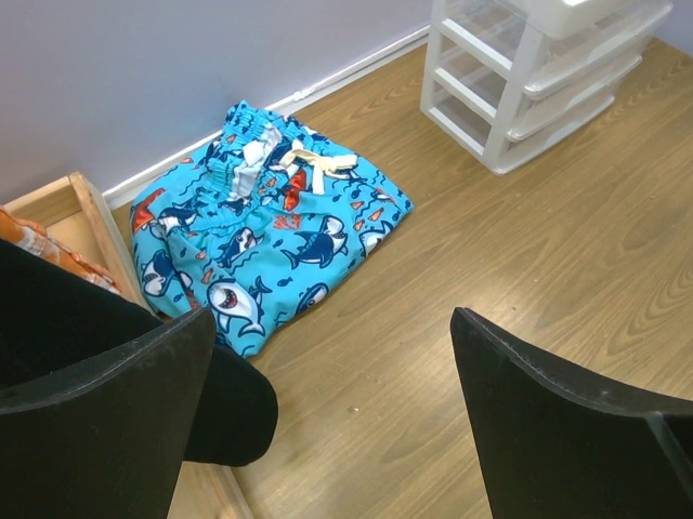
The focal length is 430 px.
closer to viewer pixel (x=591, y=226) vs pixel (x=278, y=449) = Pixel (x=278, y=449).
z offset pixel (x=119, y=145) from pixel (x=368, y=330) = 8.5 cm.
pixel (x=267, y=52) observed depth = 58.7 cm.
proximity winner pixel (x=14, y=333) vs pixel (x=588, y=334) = Pixel (x=14, y=333).
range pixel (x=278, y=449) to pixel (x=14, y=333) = 33.8 cm.
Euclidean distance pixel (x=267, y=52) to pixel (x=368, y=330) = 40.9 cm.
